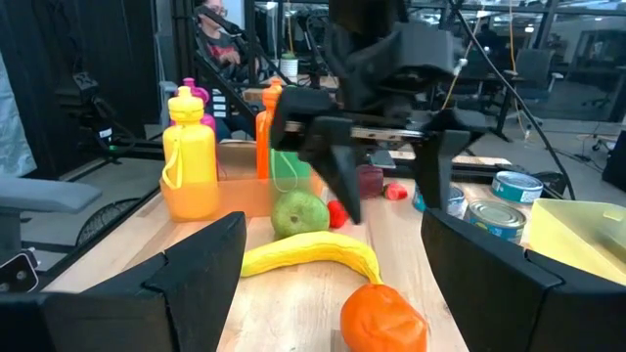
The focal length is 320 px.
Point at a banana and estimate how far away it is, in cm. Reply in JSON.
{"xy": [307, 247], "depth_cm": 39.5}
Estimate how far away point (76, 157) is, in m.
2.632
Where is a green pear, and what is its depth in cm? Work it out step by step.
Position in the image: (300, 215)
Edges: (271, 217), (326, 206)
Size in the image = sqrt((326 - 271)^2 + (217 - 206)^2) = 56 px
Real size ≈ 7.5 cm
Depth = focal length * real size / size in the image = 320 * 7.5 / 56 = 42.9 cm
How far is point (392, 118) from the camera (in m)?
0.264
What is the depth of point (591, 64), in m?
4.184
